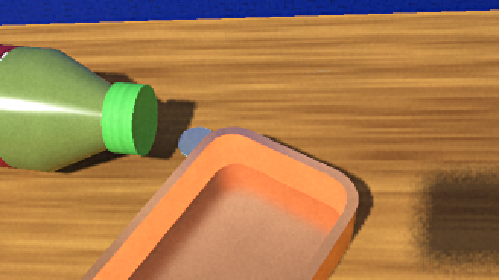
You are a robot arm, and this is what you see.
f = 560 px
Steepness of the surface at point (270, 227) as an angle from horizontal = 0 deg
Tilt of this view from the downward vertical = 39 deg
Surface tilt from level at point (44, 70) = 27 deg
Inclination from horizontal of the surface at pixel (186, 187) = 90 deg
